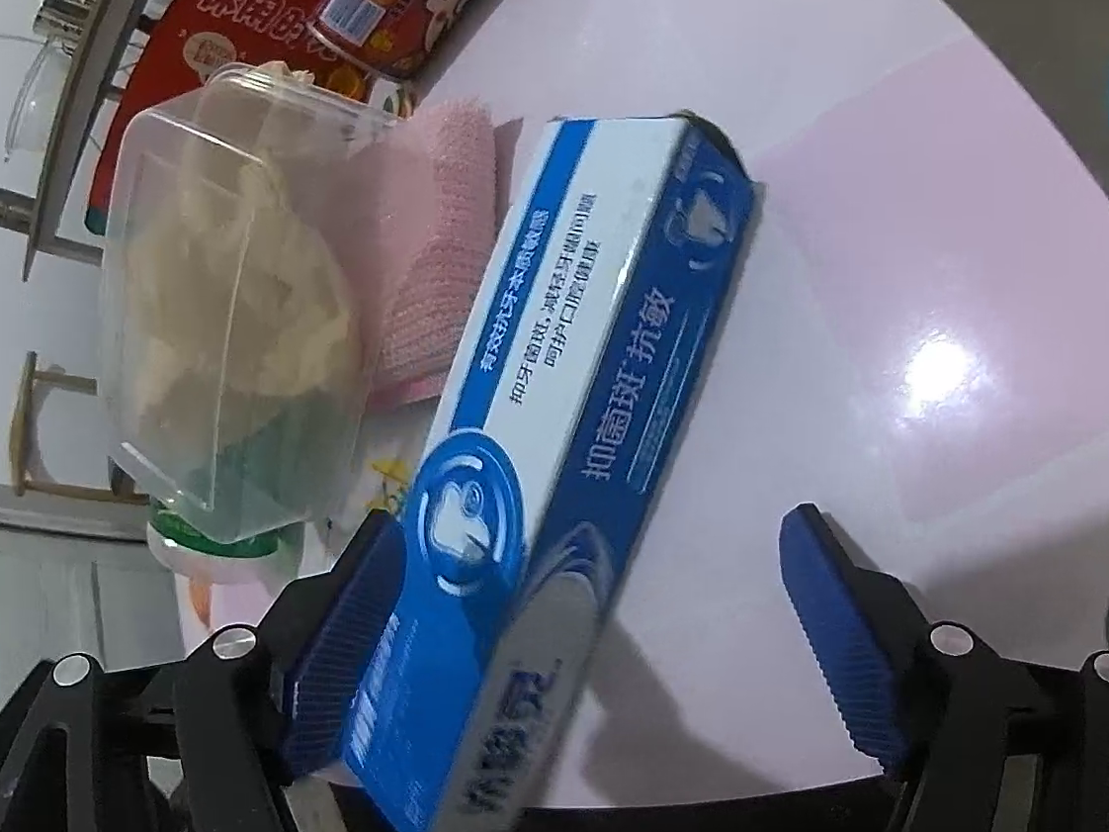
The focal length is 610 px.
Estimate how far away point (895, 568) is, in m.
0.110
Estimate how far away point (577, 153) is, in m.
0.143
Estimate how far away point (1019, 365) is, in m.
0.102
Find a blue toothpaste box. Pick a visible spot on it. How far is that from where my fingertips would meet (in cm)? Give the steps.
Where the fingertips would meet: pixel (599, 536), depth ~ 12.9 cm
Blue toothpaste box: pixel (569, 468), depth ~ 12.9 cm
Ahead = object depth - fingertip depth = 12.9 - 12.9 = 0.0 cm
Right of the fingertips ~ -0.6 cm
Down from the fingertips ~ -1.5 cm
Straight-line distance = sqrt(ahead**2 + right**2 + down**2) = sqrt(0.0**2 + (-0.6)**2 + (-1.5)**2) = 1.6 cm
